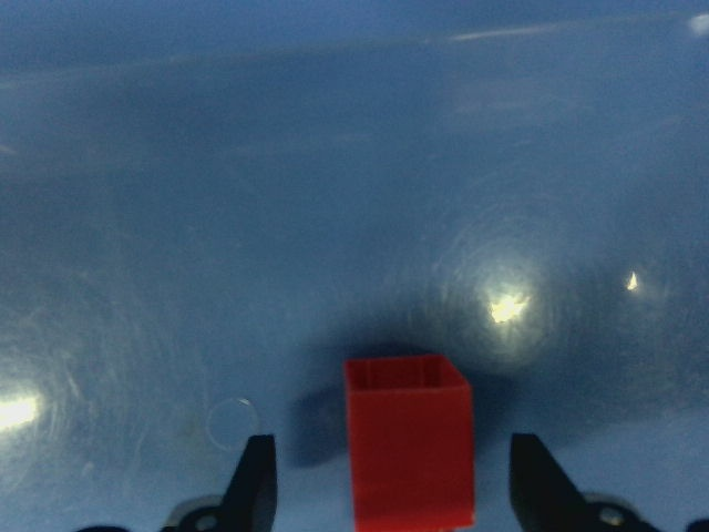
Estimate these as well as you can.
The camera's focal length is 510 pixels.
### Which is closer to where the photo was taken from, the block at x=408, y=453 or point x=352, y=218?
The block at x=408, y=453

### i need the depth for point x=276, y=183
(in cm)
Approximately 15.2cm

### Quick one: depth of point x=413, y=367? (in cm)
Approximately 14.9cm

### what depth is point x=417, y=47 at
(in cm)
Approximately 15.1cm

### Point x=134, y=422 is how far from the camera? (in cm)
Approximately 15.4cm

